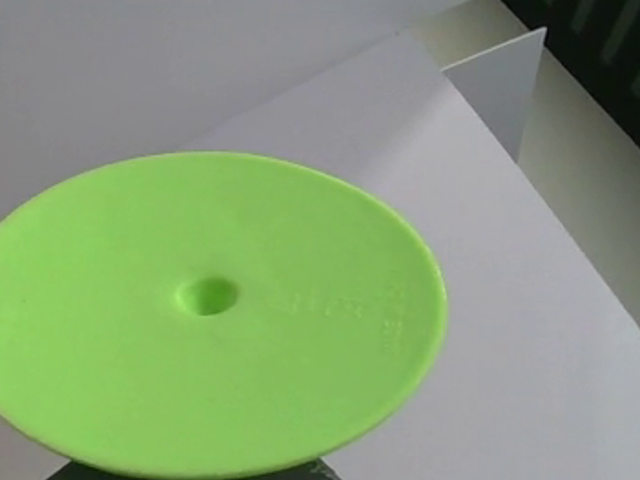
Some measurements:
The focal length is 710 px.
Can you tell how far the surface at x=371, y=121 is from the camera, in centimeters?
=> 91.1 centimeters.
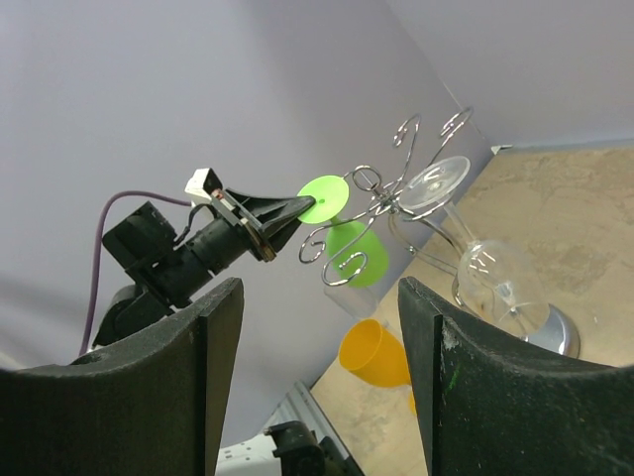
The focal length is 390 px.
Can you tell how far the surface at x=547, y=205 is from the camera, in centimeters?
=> 70.4 centimeters.
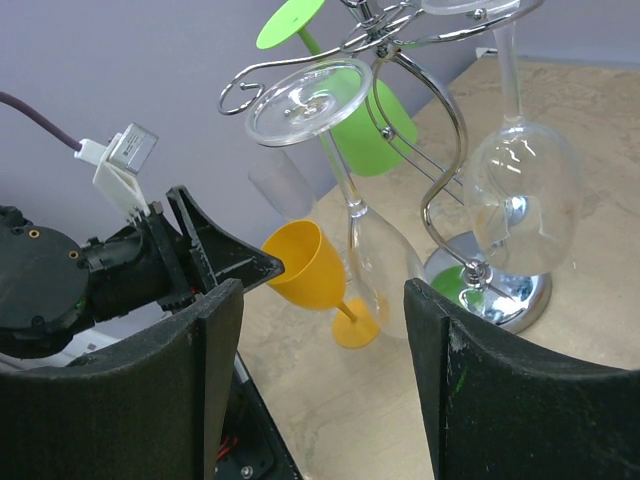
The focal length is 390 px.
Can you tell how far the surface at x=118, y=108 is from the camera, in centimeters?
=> 56.5 centimeters.
